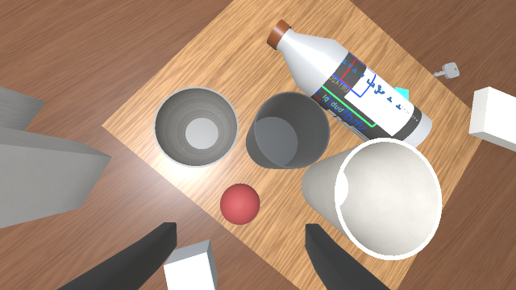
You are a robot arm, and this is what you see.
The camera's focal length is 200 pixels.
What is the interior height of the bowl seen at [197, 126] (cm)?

4.0

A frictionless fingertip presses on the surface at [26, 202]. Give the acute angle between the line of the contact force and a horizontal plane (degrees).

0

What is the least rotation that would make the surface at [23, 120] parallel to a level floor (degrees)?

75

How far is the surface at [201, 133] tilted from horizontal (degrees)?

0

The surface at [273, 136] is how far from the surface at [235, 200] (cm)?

9.2

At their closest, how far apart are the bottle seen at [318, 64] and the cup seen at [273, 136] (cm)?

3.4

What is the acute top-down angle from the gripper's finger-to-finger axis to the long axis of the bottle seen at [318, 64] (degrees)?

37

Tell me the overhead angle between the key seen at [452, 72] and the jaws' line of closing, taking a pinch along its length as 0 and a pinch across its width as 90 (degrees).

17

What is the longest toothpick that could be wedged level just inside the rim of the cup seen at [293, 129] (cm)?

6.4

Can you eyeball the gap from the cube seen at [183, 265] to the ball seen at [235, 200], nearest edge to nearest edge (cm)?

3.1

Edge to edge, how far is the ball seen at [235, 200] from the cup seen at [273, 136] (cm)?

2.6

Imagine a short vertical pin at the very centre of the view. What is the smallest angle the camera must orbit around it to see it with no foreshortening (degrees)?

79

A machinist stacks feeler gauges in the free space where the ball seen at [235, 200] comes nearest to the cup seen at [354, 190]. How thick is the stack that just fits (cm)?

5.3

